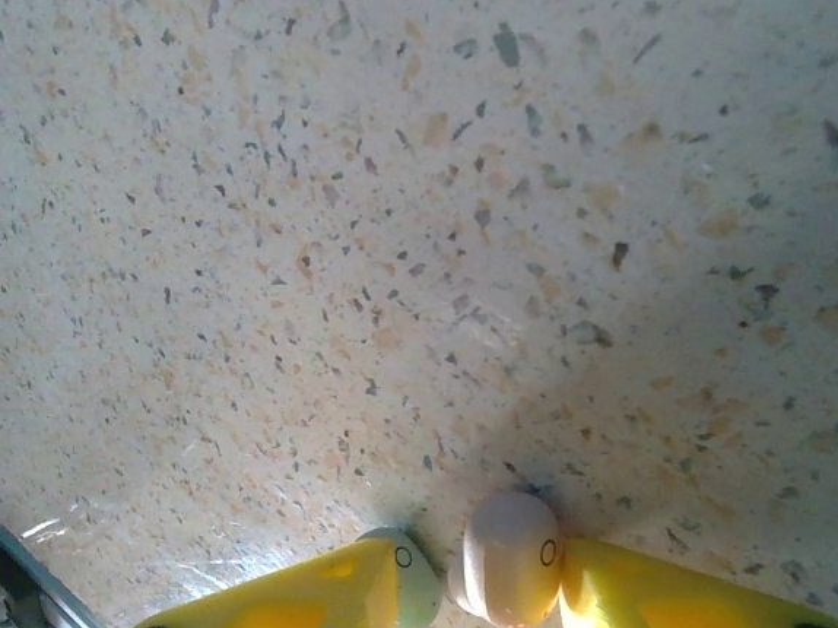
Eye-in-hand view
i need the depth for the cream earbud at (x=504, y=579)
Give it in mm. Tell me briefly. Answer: It's roughly 87 mm from the lens.
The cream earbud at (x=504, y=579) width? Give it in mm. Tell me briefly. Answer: About 16 mm, judging by the image.
